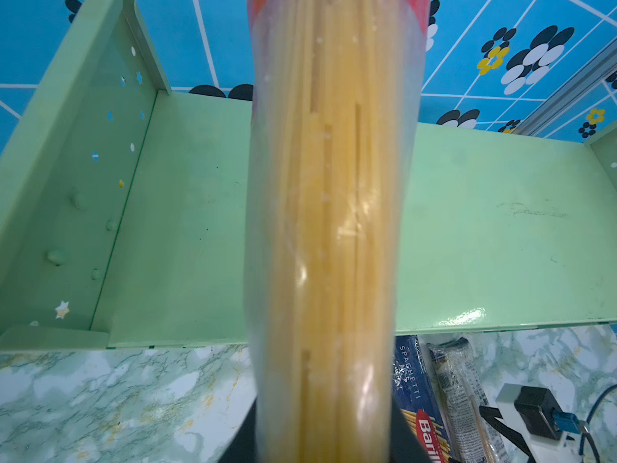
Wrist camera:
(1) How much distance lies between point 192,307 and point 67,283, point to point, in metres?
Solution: 0.062 metres
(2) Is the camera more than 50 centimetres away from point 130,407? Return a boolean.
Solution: false
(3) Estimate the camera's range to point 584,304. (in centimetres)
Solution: 22.3 centimetres
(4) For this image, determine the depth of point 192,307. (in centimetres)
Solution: 17.1 centimetres
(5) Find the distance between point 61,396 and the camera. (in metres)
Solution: 0.367 metres
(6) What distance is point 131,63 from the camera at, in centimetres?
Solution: 18.0 centimetres
